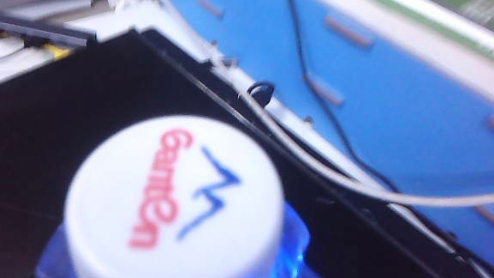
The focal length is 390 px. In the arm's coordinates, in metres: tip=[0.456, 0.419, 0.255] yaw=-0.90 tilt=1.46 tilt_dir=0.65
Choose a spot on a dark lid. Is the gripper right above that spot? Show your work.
Dark lid: pixel (49, 129)
Where the gripper would land: below the picture
Gap right in the picture: about -0.102 m
Gap up in the picture: about 0.150 m
Picture right, in the arm's axes = (cos(yaw), sin(yaw)) = (cos(-0.90), sin(-0.90)) = (0.622, -0.783)
Picture up, in the arm's axes = (-sin(yaw), cos(yaw)) = (0.783, 0.622)
Move = gap right * picture right + gap up * picture up = -0.102 * (0.622, -0.783) + 0.150 * (0.783, 0.622) = (0.054, 0.173) m
New position = tip + move = (0.456, 0.419) + (0.054, 0.173) = (0.510, 0.592) m
Distance to move = sqrt(0.054^2 + 0.173^2) = 0.181 m
Lined up (within 0.02 m)? 0.181 >= 0.02, so no
